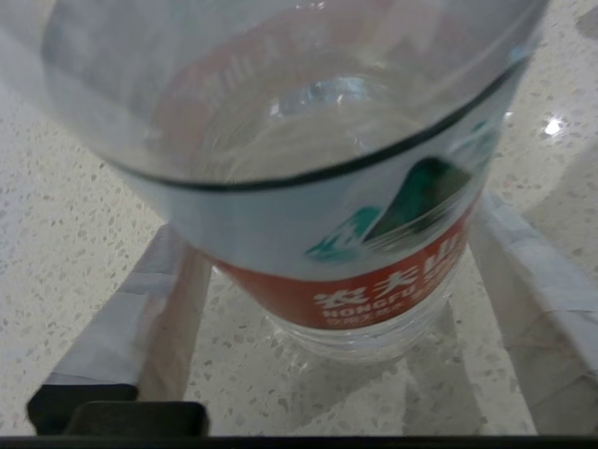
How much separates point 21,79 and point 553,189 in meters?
0.329

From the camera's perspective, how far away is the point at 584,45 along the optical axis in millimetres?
193

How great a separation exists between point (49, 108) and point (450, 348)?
0.271 m

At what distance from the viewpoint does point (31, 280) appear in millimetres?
201

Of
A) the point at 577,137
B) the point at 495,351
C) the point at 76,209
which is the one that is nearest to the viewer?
the point at 495,351

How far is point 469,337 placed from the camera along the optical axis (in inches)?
5.72

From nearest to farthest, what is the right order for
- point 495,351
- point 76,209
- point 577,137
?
point 495,351
point 577,137
point 76,209

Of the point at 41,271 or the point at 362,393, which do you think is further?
the point at 41,271

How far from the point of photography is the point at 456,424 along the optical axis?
13.3 centimetres

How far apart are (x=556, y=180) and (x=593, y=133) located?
29mm

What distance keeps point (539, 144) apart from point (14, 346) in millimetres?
252

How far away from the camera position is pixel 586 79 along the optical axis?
184 mm

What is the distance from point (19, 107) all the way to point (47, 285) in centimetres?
14.2

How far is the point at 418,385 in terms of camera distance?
0.466 feet

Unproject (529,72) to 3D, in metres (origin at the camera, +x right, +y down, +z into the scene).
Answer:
(0.110, -0.072, 0.192)

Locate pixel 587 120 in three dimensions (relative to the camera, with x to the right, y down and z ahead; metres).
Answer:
(0.126, -0.045, 0.175)

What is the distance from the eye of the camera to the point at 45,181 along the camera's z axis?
23.2 cm

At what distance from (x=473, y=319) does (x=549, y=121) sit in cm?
9.8

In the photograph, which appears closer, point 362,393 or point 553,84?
point 362,393

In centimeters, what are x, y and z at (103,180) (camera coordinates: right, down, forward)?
(-10.6, -2.4, 22.2)

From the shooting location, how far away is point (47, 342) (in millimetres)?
183

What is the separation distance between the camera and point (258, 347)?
161 mm
